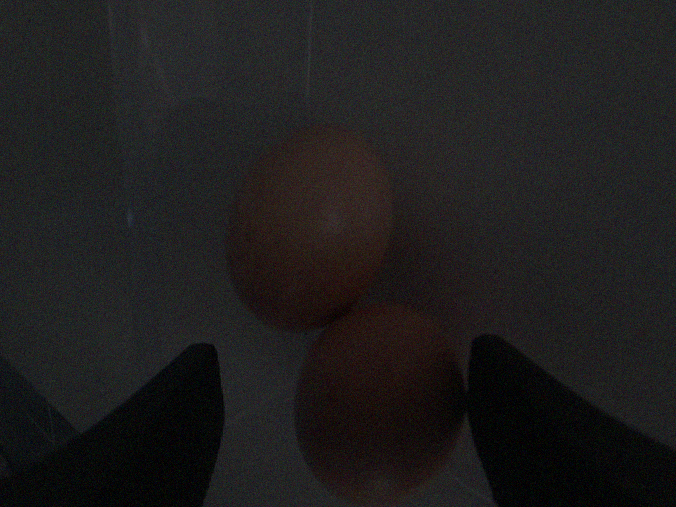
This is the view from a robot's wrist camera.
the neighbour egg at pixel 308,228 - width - 4.1 centimetres.
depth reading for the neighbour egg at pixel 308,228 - 11.8 centimetres.
